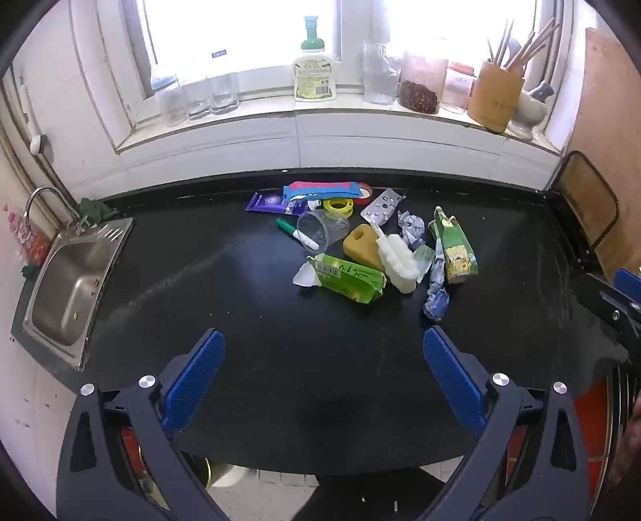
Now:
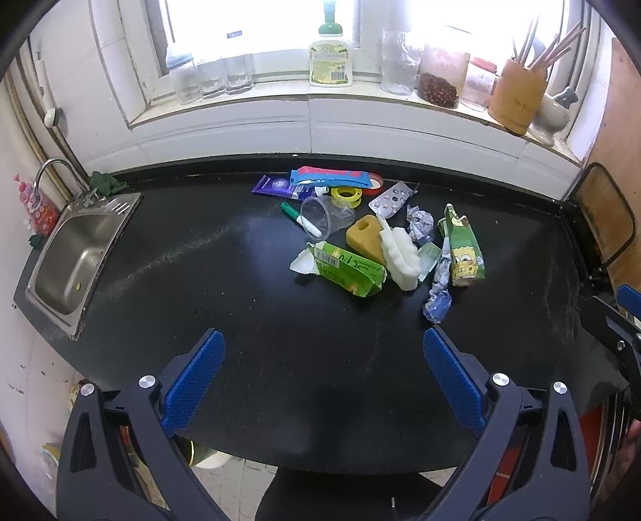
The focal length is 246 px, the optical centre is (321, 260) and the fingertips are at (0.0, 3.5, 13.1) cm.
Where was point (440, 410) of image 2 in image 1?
[441, 405]
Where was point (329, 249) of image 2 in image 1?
[328, 260]
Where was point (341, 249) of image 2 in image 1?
[340, 259]
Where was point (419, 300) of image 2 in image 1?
[418, 301]
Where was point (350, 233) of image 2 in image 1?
[347, 243]
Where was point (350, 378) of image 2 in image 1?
[360, 381]
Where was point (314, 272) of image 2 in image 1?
[316, 284]
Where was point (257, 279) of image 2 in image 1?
[262, 296]
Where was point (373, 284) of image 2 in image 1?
[375, 290]
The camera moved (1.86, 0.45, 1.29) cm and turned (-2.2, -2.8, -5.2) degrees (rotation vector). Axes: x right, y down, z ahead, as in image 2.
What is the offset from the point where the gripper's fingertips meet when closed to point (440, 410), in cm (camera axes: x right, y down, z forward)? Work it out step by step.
Same point in image 1: (441, 405)
Lens distortion: too large to triangulate
Depth by eye ≈ 25.2 cm
Right of the camera ≈ 15.6 cm
Down from the camera ≈ 19.9 cm
Offset = (right, down, depth) - fingertips = (15.6, 19.9, 25.2) - (0.0, 3.5, 13.1) = (15.6, 16.4, 12.1) cm
Between the fingers? no
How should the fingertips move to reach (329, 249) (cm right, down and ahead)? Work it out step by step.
Same point in image 1: (328, 260)
Lens distortion: too large to triangulate
Depth by eye ≈ 36.3 cm
Right of the camera = (x - centre x) · depth / focal length = (329 - 321) · 36.3 / 246 = 1.2 cm
Down from the camera = (y - centre y) · depth / focal length = (249 - 260) · 36.3 / 246 = -1.6 cm
Offset = (right, down, depth) - fingertips = (1.2, -1.6, 36.3) - (0.0, 3.5, 13.1) = (1.2, -5.1, 23.2) cm
Between the fingers? no
